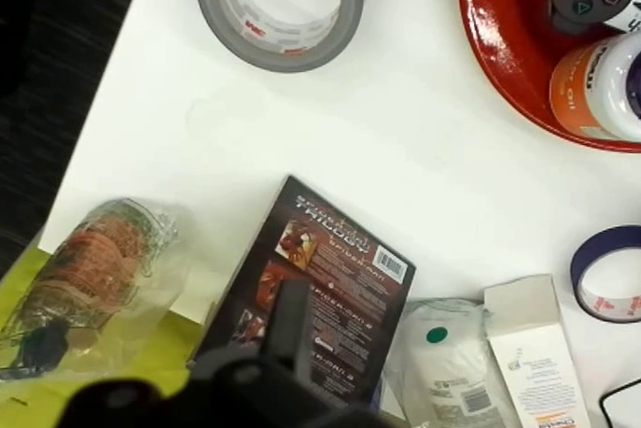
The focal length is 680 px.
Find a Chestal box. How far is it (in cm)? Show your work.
Position in the image: (534, 365)
Edge pixels: (498, 368), (570, 350)
Size in pixels = √((570 − 498)² + (368 − 350)²) = 74 px
True size ≈ 6.1 cm
Depth = focal length × true size ÷ size in pixels = 680 × 6.1 ÷ 74 = 56.1 cm
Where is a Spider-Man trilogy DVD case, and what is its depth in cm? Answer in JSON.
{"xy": [327, 275], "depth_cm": 53.5}
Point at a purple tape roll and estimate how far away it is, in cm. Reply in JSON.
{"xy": [621, 236], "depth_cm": 55.0}
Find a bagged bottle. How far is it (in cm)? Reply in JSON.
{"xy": [94, 275], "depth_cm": 51.3}
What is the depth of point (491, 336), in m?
0.56
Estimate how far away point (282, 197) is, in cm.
53.6
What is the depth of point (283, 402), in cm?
10.6
